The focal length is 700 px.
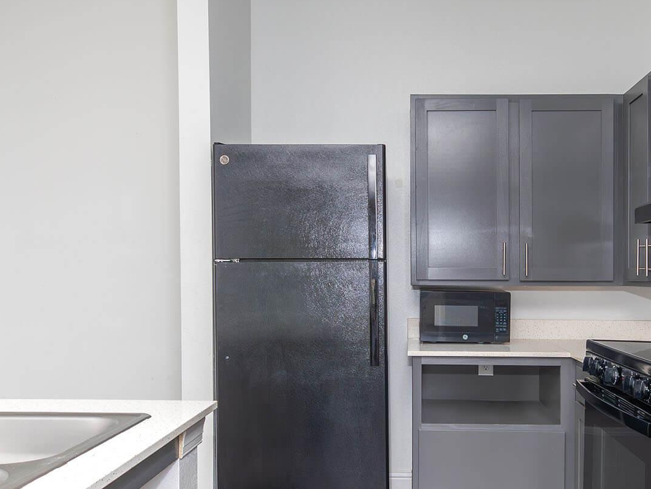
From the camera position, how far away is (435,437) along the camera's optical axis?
3.00m

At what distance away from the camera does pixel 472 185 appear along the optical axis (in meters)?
3.24

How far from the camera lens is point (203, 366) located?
3.11 m

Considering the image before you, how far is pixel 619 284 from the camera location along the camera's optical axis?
317cm

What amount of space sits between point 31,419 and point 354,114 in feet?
8.15

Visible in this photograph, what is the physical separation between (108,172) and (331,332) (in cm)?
162

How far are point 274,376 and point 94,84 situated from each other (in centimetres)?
190

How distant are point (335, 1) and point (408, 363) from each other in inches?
75.2

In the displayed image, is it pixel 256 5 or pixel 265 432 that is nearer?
pixel 265 432

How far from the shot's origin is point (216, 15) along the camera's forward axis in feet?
10.6

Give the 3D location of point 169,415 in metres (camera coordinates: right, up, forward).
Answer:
(-0.36, -0.41, 1.70)

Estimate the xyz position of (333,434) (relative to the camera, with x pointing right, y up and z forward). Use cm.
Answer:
(4, -81, 293)

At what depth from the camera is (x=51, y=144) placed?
390cm

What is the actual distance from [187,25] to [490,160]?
143cm

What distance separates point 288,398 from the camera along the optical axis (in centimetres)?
296

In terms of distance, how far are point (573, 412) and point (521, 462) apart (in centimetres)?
32

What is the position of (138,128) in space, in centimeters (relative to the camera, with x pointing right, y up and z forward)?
(-94, 58, 385)

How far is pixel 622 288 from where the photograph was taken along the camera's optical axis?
3481mm

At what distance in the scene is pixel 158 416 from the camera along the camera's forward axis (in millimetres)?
1682

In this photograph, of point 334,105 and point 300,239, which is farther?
point 334,105

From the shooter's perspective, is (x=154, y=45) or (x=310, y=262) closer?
(x=310, y=262)
